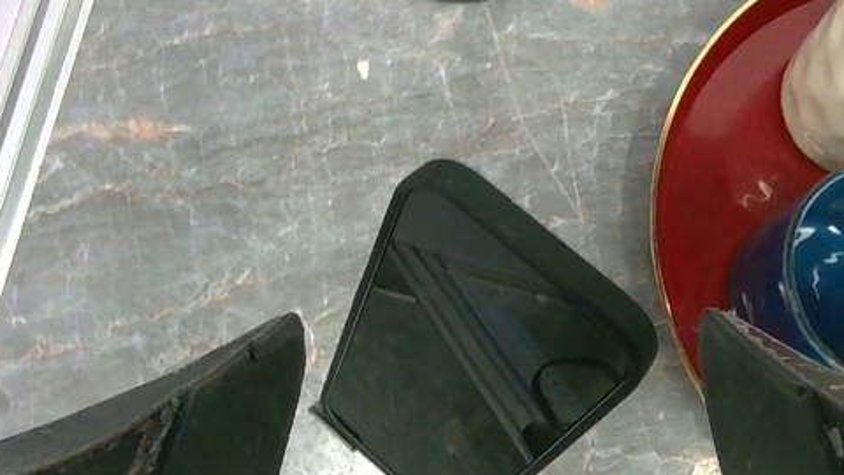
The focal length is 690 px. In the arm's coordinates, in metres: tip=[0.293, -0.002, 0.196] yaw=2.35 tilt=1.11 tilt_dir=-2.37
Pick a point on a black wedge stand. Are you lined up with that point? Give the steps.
Black wedge stand: pixel (480, 345)
Spot straight below the gripper: (499, 340)
Offset right in the image ≈ -0.005 m
Offset up in the image ≈ -0.001 m
Image right, in the arm's axes = (cos(yaw), sin(yaw)) = (cos(2.35), sin(2.35)) = (-0.703, 0.711)
Image up, in the arm's axes = (-sin(yaw), cos(yaw)) = (-0.711, -0.703)
Move = offset right × image right + offset up × image up = -0.005 × (-0.703, 0.711) + (-0.001) × (-0.711, -0.703) = (0.004, -0.003) m
New position = tip + move = (0.293, -0.002) + (0.004, -0.003) = (0.297, -0.005) m
Distance to move = √(0.004² + (-0.003)²) = 0.005 m
Lined up (within 0.02 m)? 0.005 < 0.02, so yes
